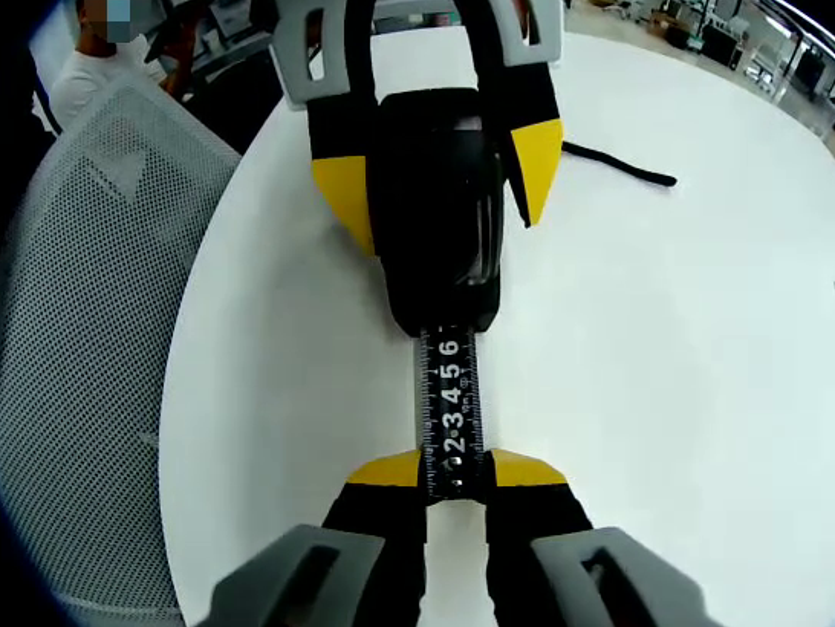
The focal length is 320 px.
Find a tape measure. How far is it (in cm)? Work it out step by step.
Position in the image: (448, 360)
Edges: (422, 415), (480, 411)
Size in the image = sqrt((480 - 422)**2 + (415 - 411)**2) = 58 px
True size ~ 2.2 cm
Depth = focal length * true size / size in the image = 320 * 2.2 / 58 = 12.1 cm
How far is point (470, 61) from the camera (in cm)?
27.4
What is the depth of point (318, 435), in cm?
12.8
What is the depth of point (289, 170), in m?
0.205
